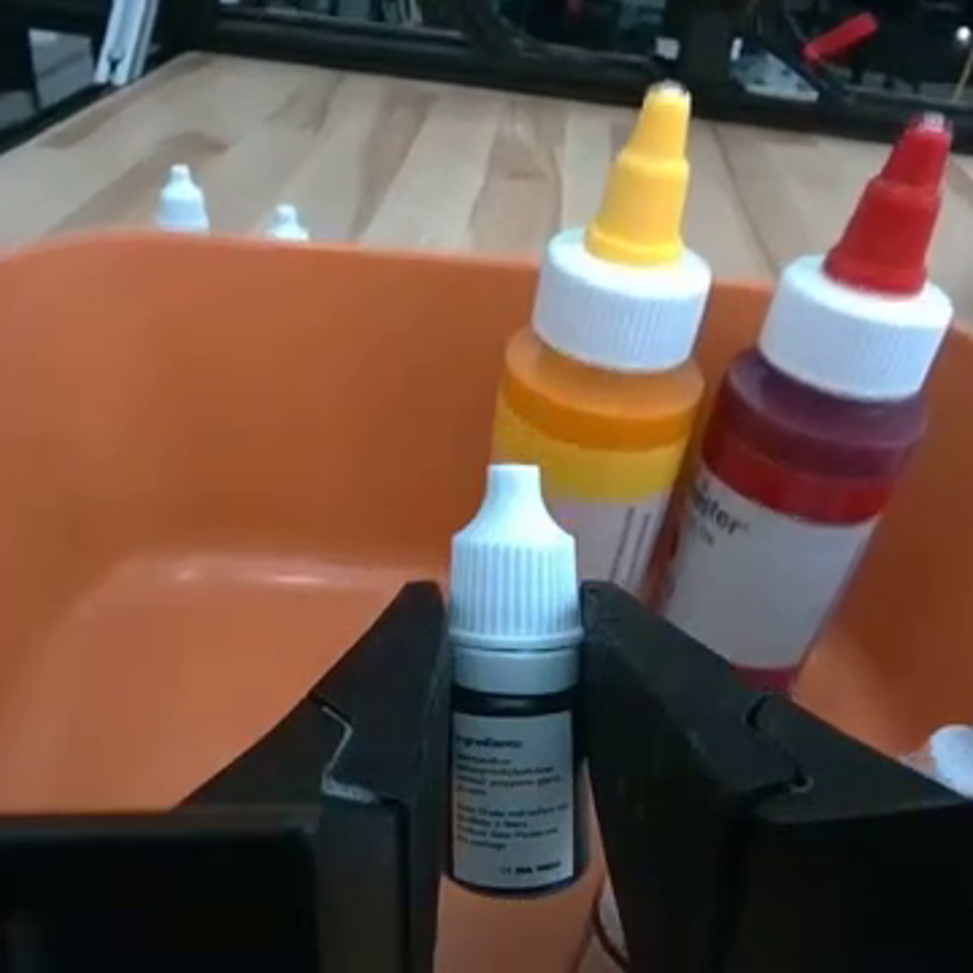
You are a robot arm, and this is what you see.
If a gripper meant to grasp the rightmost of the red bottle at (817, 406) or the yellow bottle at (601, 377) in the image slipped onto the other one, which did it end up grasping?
the yellow bottle

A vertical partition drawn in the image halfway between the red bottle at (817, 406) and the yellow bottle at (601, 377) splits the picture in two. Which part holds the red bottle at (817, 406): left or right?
right

